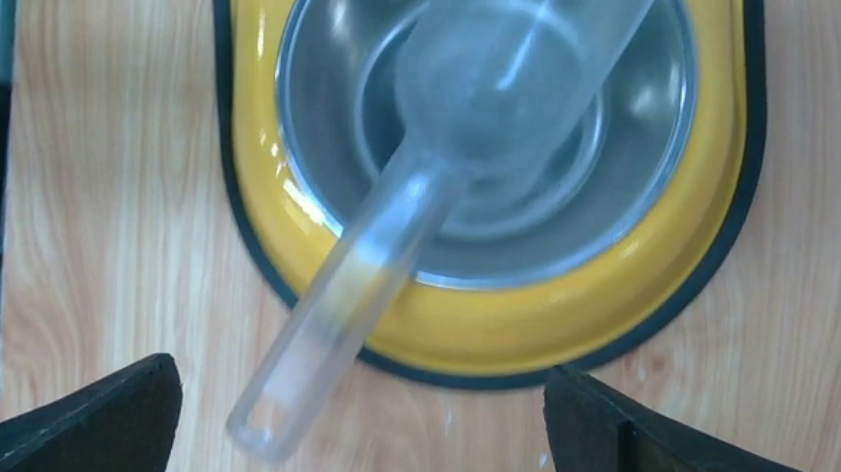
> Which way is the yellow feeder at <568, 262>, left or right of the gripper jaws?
right
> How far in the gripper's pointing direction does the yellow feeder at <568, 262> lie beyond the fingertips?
2.3 inches
